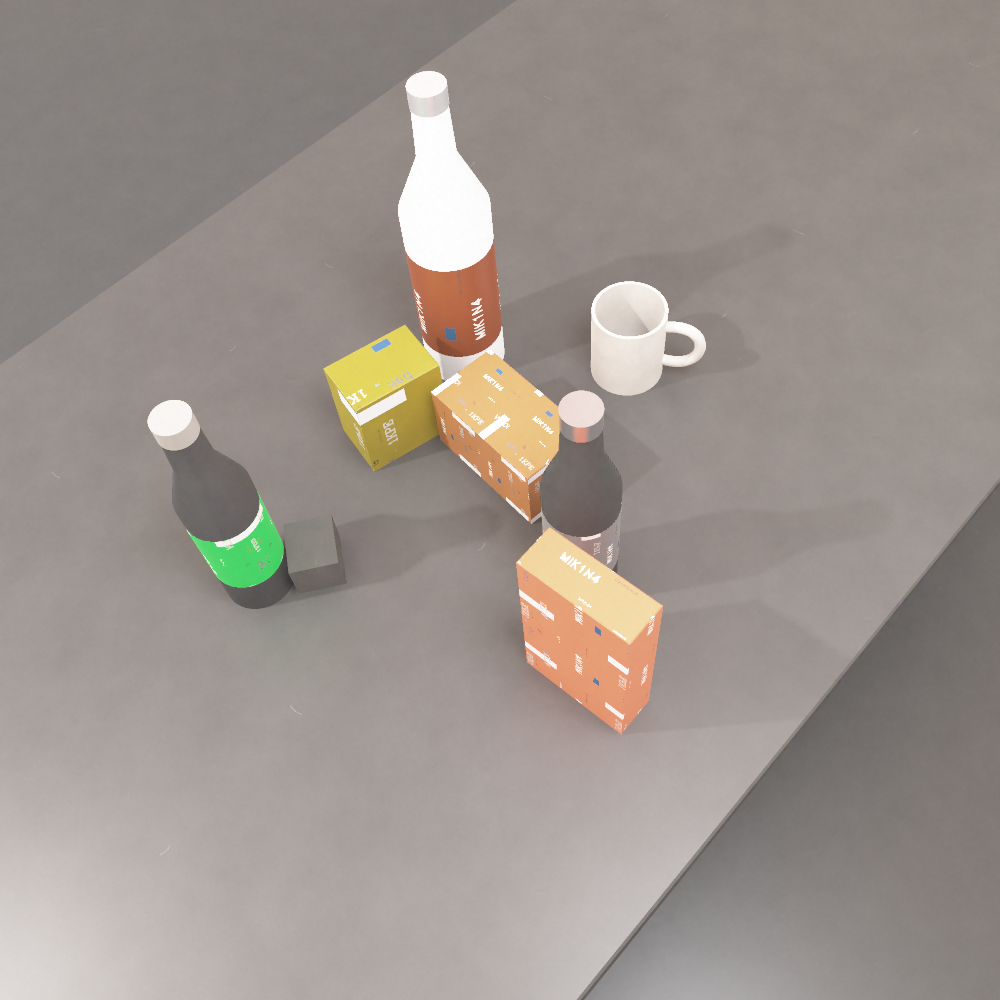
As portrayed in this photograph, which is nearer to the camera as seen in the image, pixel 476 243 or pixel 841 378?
pixel 476 243

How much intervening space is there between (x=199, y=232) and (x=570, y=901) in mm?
784

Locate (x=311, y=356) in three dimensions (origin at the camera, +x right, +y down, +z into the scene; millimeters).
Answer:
(-185, -140, 1018)

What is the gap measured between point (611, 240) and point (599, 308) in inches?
6.49

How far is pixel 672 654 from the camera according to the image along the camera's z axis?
829 mm

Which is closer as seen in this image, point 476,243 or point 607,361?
point 476,243

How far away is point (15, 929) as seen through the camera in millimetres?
751

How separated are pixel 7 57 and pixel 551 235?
1.900 meters

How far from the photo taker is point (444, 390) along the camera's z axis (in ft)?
2.927

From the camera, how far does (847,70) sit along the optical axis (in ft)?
3.904

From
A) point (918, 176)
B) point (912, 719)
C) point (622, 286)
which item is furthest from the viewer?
point (912, 719)

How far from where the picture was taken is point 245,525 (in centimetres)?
77.8

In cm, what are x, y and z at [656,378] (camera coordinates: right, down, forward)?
(14.5, -11.3, 96.6)

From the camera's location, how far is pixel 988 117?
1133 mm

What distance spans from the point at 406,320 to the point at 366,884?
0.537m

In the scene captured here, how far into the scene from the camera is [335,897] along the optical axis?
2.454 feet

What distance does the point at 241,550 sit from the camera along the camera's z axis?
2.611ft

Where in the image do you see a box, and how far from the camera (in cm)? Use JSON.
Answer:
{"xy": [386, 396], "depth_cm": 87.2}
